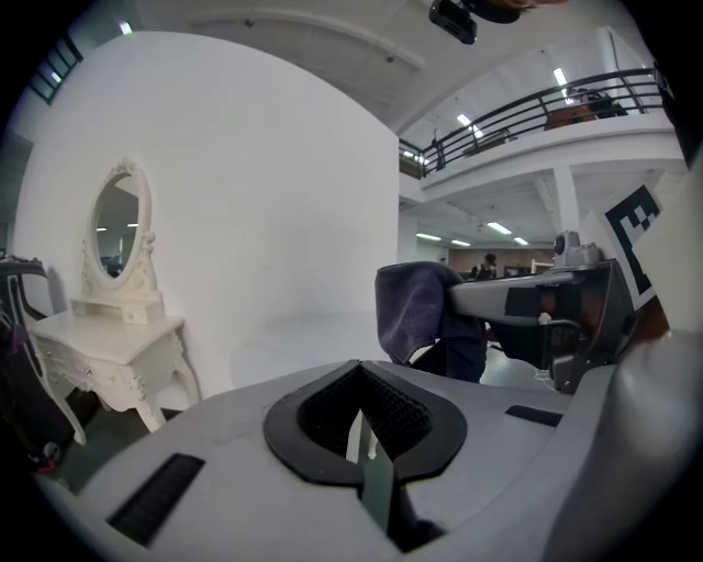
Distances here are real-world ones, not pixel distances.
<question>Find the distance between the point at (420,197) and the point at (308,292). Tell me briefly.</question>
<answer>Roughly 313.3 cm.</answer>
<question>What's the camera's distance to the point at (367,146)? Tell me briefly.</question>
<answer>91.5 cm or so.</answer>
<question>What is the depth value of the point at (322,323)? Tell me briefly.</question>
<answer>About 79.9 cm from the camera.</answer>
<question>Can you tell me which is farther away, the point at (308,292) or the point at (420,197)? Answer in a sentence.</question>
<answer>The point at (420,197), it's more distant.</answer>
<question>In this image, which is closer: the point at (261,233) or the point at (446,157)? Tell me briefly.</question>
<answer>the point at (261,233)</answer>
